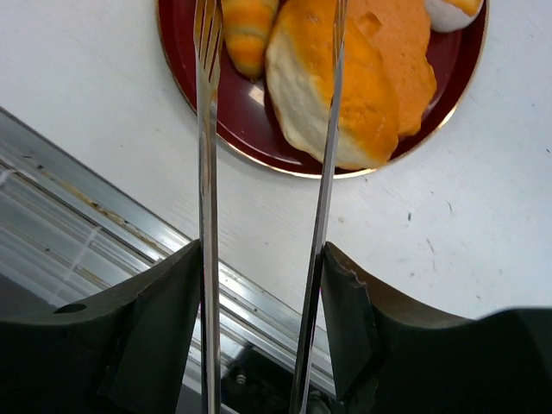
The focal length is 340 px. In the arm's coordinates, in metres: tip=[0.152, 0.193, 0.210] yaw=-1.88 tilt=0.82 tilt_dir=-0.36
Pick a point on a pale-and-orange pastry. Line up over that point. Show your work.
Pale-and-orange pastry: pixel (247, 19)
Where the gripper would land: (261, 214)
Gap right in the picture ~ -0.012 m
Gap up in the picture ~ 0.167 m
Picture right, in the arm's axes = (cos(yaw), sin(yaw)) = (cos(-1.88), sin(-1.88)) = (-0.304, -0.953)
Picture up, in the arm's axes = (-sin(yaw), cos(yaw)) = (0.953, -0.304)
Move = gap right * picture right + gap up * picture up = -0.012 * (-0.304, -0.953) + 0.167 * (0.953, -0.304) = (0.163, -0.039) m
Goal = tip + move = (0.152, 0.193) + (0.163, -0.039) = (0.315, 0.154) m
Distance to move = sqrt(0.163**2 + (-0.039)**2) = 0.168 m
Lined up before the move (within 0.02 m)? 0.168 >= 0.02, so no
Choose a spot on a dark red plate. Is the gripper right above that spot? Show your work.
Dark red plate: pixel (247, 127)
Where the gripper would land: (261, 214)
Gap right in the picture ~ -0.013 m
Gap up in the picture ~ 0.085 m
Picture right, in the arm's axes = (cos(yaw), sin(yaw)) = (cos(-1.88), sin(-1.88)) = (-0.304, -0.953)
Picture up, in the arm's axes = (-sin(yaw), cos(yaw)) = (0.953, -0.304)
Move = gap right * picture right + gap up * picture up = -0.013 * (-0.304, -0.953) + 0.085 * (0.953, -0.304) = (0.085, -0.013) m
Goal = tip + move = (0.152, 0.193) + (0.085, -0.013) = (0.237, 0.180) m
Distance to move = sqrt(0.085**2 + (-0.013)**2) = 0.086 m
Lined up (within 0.02 m)? 0.086 >= 0.02, so no
